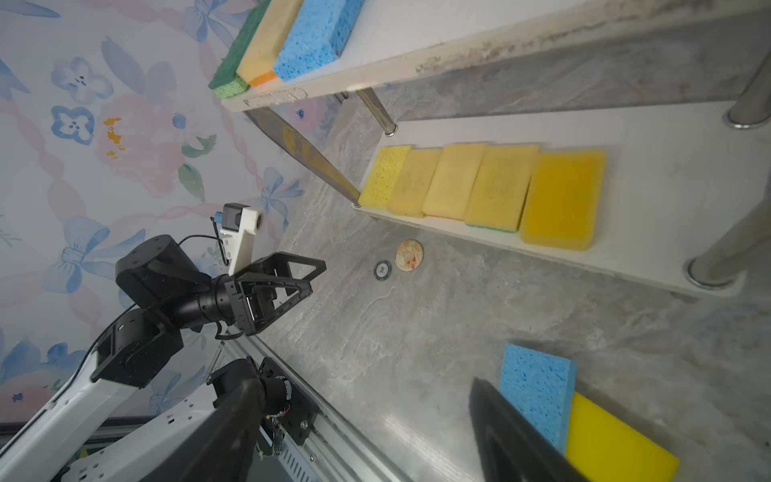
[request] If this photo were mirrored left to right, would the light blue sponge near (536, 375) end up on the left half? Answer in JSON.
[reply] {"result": "yes"}
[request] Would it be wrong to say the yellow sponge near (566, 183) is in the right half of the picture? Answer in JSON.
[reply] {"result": "no"}
